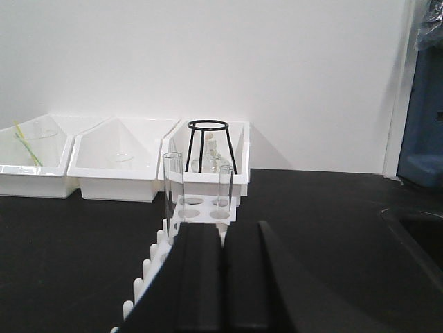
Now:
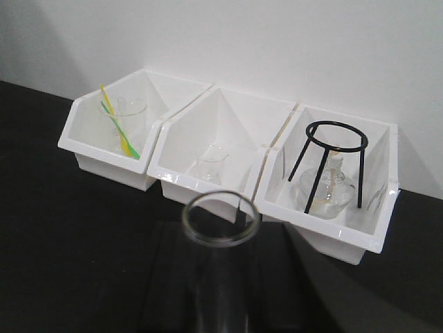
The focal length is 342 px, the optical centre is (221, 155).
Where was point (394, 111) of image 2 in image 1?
[244, 112]
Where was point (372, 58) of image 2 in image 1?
[222, 79]
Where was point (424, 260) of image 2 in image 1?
[282, 197]
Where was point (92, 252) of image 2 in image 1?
[27, 235]
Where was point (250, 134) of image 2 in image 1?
[149, 151]
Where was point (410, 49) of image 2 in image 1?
[243, 69]
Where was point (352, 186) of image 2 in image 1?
[228, 161]
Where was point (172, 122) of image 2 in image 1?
[83, 134]
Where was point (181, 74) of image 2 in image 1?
[82, 113]
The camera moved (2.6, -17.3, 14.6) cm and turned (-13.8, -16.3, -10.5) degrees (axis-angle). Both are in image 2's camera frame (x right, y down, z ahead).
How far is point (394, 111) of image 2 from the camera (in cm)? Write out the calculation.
In image 1: (244, 112)
Lens distortion: small
Without the rotation = (244, 112) rotated by (13.8, 16.3, 10.5) degrees = (368, 33)
Parallax in y = 33 - 111 = -78 px
Pixels from centre = 33 - 155 = -122 px
Depth = (focal length · move down - pixels from centre · move ahead) / parallax = (342 · (-17.3) - (-122) · 14.6) / (-78) = (-5916.6 - (-1781.2)) / (-78) = -4135.4 / (-78) = 53.0 cm
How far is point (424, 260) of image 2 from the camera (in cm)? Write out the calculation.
In image 1: (282, 197)
Lens distortion: small
Without the rotation = (282, 197) rotated by (13.8, 16.3, 10.5) degrees = (388, 135)
Parallax in y = 135 - 260 = -125 px
Pixels from centre = 135 - 155 = -20 px
Depth = (focal length · move down - pixels from centre · move ahead) / parallax = (342 · (-17.3) - (-20) · 14.6) / (-125) = (-5916.6 - (-292)) / (-125) = -5624.6 / (-125) = 45.0 cm
